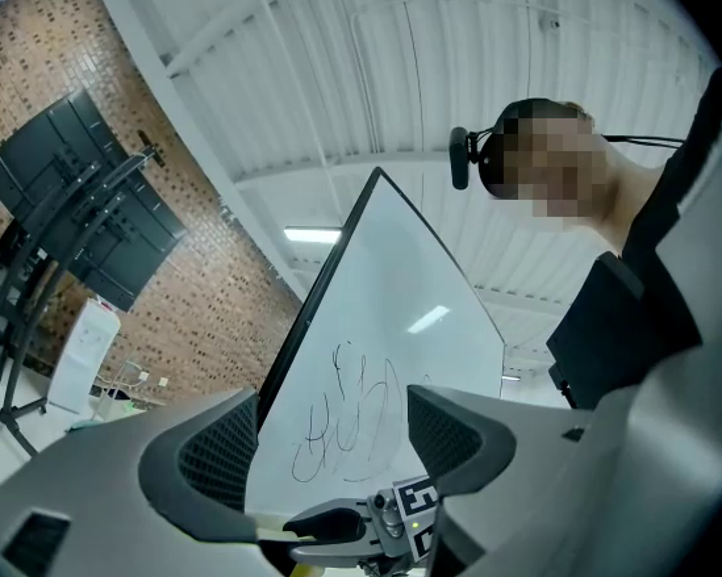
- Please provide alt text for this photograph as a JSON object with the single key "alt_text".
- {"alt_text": "Wide-angle view past grey gripper parts towards a glossy white board with dark scribbles, with a person wearing head-mounted gear nearby and a brick wall behind."}
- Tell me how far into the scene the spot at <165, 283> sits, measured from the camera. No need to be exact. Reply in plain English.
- The spot at <165, 283> has a depth from the camera of 5ft.
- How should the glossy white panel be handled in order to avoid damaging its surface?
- Press lightly and avoid scraping it.
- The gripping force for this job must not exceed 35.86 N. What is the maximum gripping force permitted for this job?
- The maximum permitted gripping force is 35.86 N.
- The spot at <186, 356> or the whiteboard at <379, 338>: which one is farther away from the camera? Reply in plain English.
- Of the spot at <186, 356> and the whiteboard at <379, 338>, the more distant from the viewpoint is the spot at <186, 356>.
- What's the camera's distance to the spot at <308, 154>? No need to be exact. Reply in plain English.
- The camera is separated from the spot at <308, 154> by 5ft.
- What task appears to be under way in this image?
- A gripper appears to be working at a surface with dark handwritten marks, possibly to write on it or wipe it clean.
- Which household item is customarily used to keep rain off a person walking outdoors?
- An umbrella.
